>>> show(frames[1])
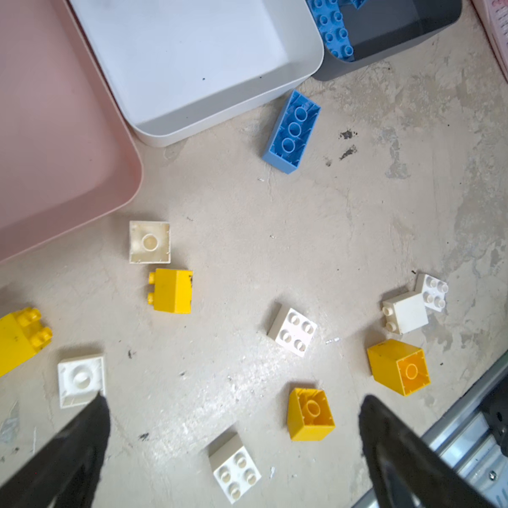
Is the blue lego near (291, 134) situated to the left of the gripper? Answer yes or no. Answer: no
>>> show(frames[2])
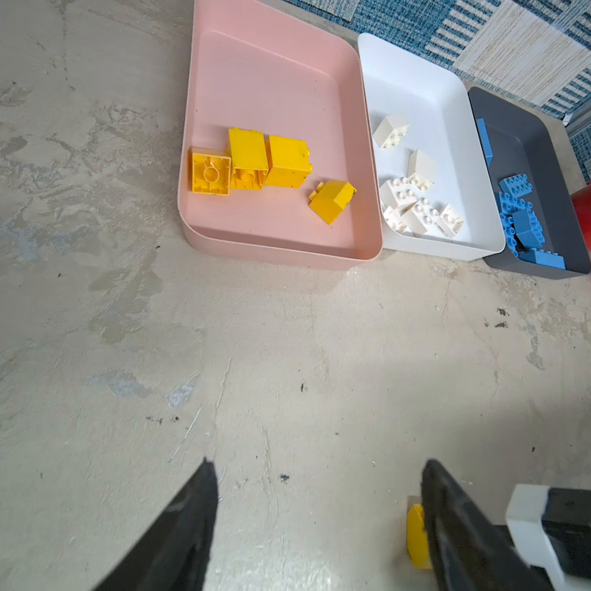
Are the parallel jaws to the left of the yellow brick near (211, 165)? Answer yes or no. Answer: no
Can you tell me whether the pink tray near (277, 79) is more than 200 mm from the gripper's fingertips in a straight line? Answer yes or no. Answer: yes
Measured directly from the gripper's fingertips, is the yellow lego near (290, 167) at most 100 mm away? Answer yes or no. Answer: no
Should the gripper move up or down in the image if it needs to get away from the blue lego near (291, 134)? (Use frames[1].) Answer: down
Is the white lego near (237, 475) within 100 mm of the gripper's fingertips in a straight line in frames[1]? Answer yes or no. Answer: no
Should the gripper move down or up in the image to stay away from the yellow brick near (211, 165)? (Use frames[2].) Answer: down
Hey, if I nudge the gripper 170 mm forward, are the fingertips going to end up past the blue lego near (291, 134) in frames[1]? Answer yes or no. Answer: no
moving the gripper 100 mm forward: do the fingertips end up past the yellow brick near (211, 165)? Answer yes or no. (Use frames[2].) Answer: no
